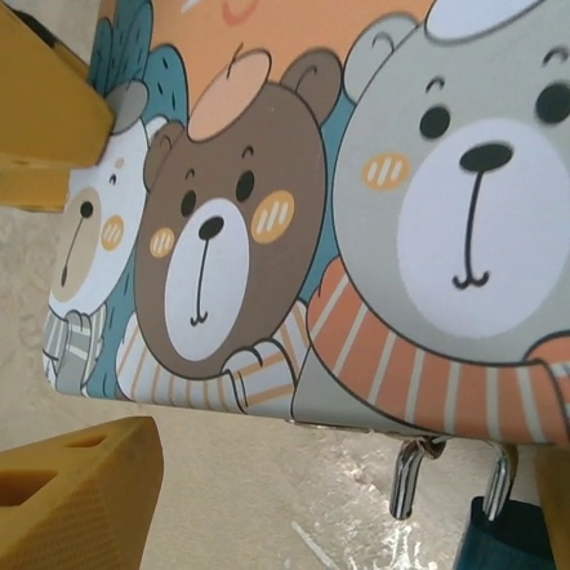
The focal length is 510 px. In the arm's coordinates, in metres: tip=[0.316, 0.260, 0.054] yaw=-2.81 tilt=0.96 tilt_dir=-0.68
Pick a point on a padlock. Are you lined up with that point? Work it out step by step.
Padlock: pixel (504, 547)
Going straight down, the gripper lands at: (455, 434)
Error right in the picture ≈ 0.019 m
Error up in the picture ≈ -0.019 m
Picture right, in the arm's axes = (cos(yaw), sin(yaw)) = (cos(-2.81), sin(-2.81)) = (-0.946, -0.326)
Picture up, in the arm's axes = (-sin(yaw), cos(yaw)) = (0.326, -0.946)
Move = error right · picture right + error up · picture up = 0.019 · (-0.946, -0.326) + (-0.019) · (0.326, -0.946) = (-0.024, 0.012) m
Target = tip + move = (0.316, 0.260) + (-0.024, 0.012) = (0.292, 0.272) m
Length of the move = √((-0.024)² + 0.012²) = 0.027 m
Lined up (within 0.02 m)? 0.027 ≥ 0.02, so no
